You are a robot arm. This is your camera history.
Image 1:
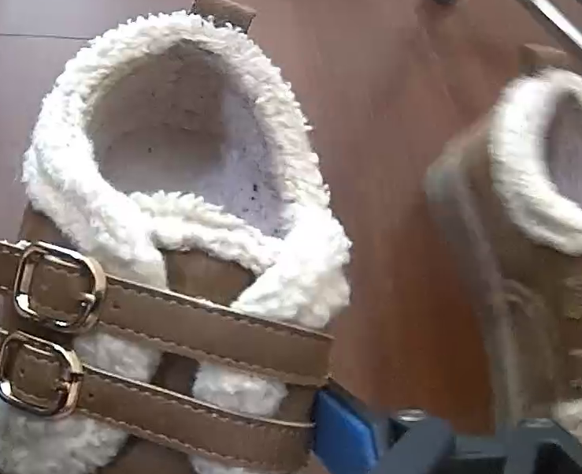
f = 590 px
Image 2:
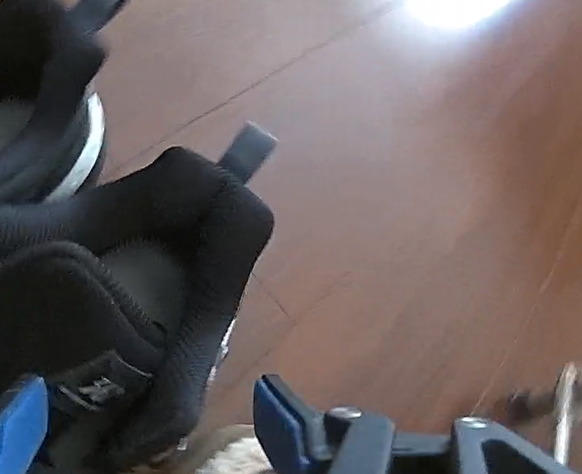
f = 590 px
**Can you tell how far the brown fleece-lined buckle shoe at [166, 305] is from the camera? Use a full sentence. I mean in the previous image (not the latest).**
The brown fleece-lined buckle shoe at [166, 305] lies at roughly 103 millimetres from the camera.

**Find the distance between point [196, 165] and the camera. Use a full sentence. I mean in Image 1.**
Point [196, 165] appears at a camera distance of 130 millimetres.

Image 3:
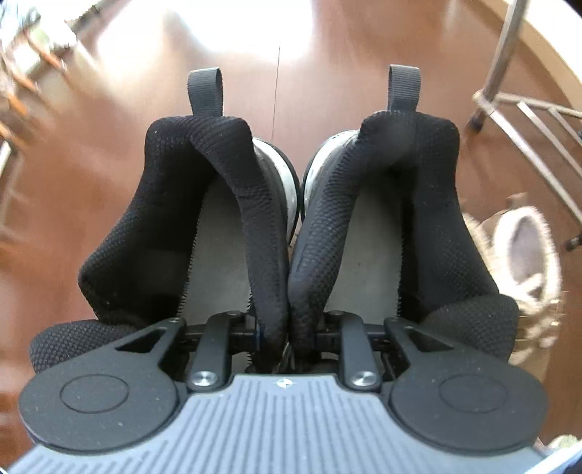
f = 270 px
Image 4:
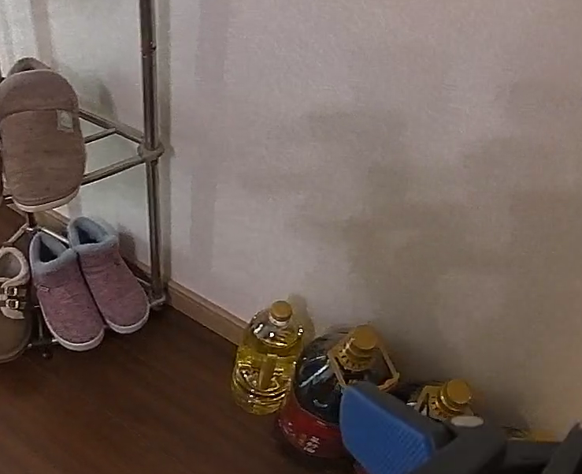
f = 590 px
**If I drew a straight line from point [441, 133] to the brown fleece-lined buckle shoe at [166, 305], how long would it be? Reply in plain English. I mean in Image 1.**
Straight-line distance, point [441, 133] to the brown fleece-lined buckle shoe at [166, 305]: 223 millimetres.

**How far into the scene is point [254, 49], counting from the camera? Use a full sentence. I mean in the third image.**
The distance between the lens and point [254, 49] is 447 millimetres.

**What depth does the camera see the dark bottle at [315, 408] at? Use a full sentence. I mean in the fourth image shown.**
Seen from the camera, the dark bottle at [315, 408] lies at a depth of 850 millimetres.

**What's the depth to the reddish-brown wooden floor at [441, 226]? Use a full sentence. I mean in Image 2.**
The reddish-brown wooden floor at [441, 226] sits 410 millimetres from the camera.

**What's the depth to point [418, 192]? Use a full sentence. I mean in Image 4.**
Point [418, 192] appears at a camera distance of 670 millimetres.

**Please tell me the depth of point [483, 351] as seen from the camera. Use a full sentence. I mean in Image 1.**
Relative to the camera, point [483, 351] sits at a depth of 232 millimetres.

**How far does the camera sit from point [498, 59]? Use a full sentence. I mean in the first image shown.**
Point [498, 59] is at a depth of 356 millimetres.

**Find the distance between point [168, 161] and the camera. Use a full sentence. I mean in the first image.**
The camera sees point [168, 161] at a depth of 129 millimetres.

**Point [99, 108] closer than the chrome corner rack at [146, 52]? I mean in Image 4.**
no

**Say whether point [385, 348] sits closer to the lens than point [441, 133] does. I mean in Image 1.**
yes

